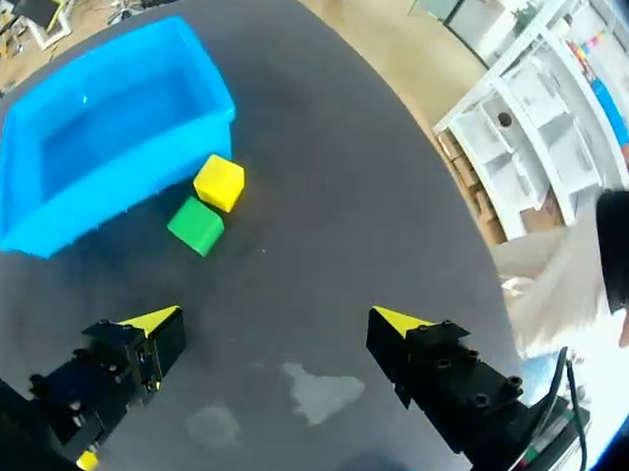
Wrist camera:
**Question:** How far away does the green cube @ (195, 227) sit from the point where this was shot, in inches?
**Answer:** Somewhere near 6.7 inches.

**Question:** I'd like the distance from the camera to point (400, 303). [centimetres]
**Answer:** The depth is 21.5 centimetres.

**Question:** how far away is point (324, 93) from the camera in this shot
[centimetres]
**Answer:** About 25.0 centimetres from the camera.

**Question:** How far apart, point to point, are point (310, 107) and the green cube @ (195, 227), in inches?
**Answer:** Roughly 6.6 inches.

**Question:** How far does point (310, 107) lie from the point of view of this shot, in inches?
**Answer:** Depth: 9.5 inches.

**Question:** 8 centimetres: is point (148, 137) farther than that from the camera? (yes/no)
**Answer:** yes

